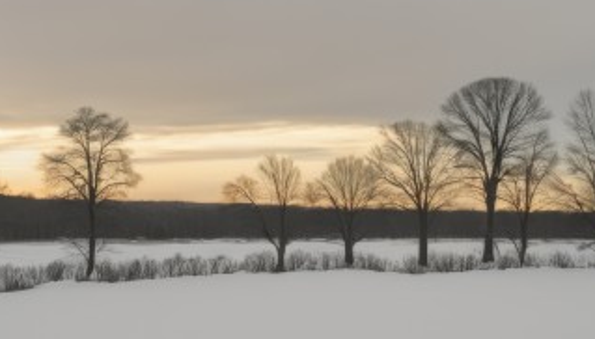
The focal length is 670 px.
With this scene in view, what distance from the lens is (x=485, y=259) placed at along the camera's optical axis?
40211 mm

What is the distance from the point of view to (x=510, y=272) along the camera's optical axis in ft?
106

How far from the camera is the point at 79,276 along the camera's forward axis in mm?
30141

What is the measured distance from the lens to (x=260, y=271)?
1399 inches

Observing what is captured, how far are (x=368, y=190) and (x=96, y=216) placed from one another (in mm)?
24658

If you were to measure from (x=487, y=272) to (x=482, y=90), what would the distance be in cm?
1362

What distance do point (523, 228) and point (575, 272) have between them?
1198 centimetres

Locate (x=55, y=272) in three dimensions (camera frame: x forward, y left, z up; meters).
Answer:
(29.91, 10.62, -4.52)

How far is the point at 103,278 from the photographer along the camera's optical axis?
29.7 metres

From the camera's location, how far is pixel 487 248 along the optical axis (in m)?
40.8

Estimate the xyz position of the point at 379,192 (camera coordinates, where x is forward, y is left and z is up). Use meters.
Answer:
(52.10, -6.43, -1.80)

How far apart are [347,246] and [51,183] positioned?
22035 millimetres

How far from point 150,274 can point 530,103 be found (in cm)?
2520

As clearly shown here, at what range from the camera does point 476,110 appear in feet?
136

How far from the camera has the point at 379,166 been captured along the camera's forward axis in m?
46.6

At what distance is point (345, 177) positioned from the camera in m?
58.8

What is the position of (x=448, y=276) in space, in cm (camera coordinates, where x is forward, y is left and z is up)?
(3103, -701, -495)

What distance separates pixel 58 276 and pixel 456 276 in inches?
700
